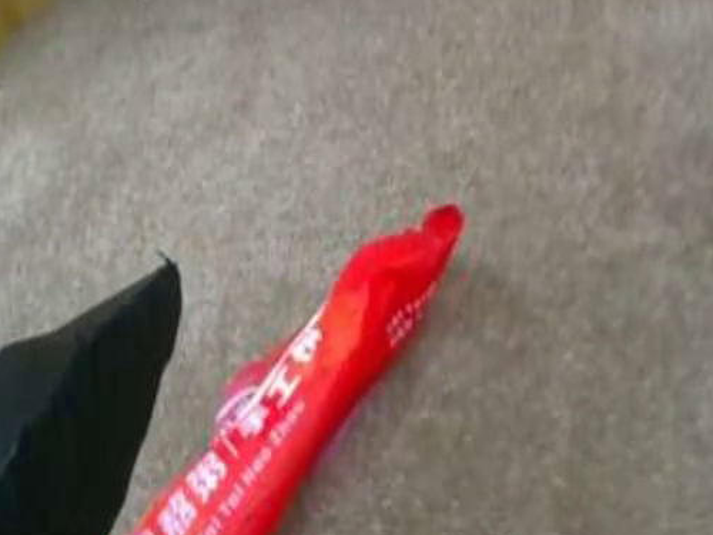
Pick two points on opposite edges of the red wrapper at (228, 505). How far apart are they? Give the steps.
Real size ~ 4.1 cm
Endpoints: (180, 474), (272, 533)
Size in the image = sqrt((272 - 180)**2 + (533 - 474)**2) = 109 px
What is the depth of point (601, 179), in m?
0.36
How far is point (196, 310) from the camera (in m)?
0.39
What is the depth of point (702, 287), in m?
0.30
